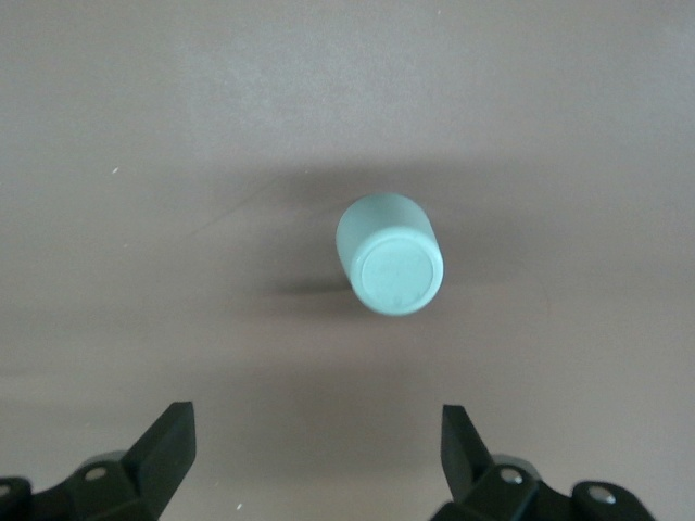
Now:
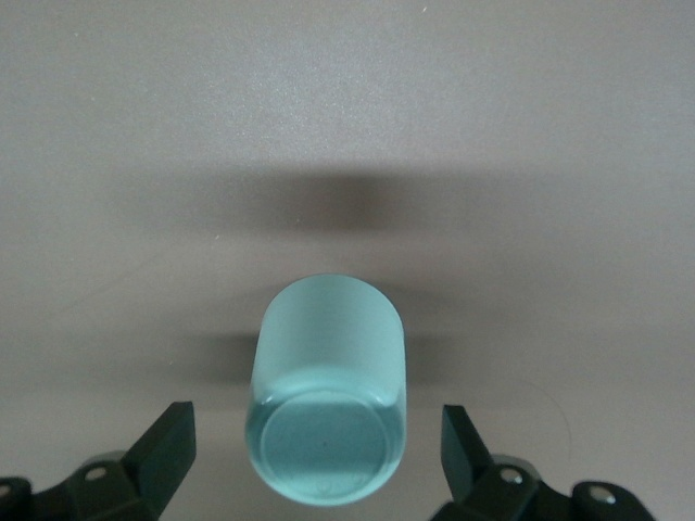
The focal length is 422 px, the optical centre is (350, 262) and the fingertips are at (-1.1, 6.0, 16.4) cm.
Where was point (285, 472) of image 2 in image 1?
[375, 292]
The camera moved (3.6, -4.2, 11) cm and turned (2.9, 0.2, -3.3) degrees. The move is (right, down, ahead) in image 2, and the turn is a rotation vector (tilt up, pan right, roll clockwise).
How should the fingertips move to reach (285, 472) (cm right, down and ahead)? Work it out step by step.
In image 1: (375, 292)
Lens distortion: small
Corrected for the turn = (375, 292) rotated by (-2.9, -0.2, 3.3) degrees = (371, 315)
Parallax in y = 315 - 472 = -157 px
Pixels from centre = 315 - 262 = 53 px
Depth = (focal length * move down - pixels from centre * move ahead) / parallax = (422 * (-4.2) - 53 * 11) / (-157) = (-1772.4 - 583) / (-157) = -2355.4 / (-157) = 15.0 cm
Right of the camera = (x - centre x) * depth / focal length = (285 - 350) * 15.0 / 422 = -2.3 cm
Down from the camera = (y - centre y) * depth / focal length = (472 - 262) * 15.0 / 422 = 7.5 cm
Offset = (right, down, depth) - fingertips = (-2.3, 7.5, 15.0) - (-1.1, 6.0, 16.4) = (-1.2, 1.5, -1.4) cm
Between the fingers? maybe
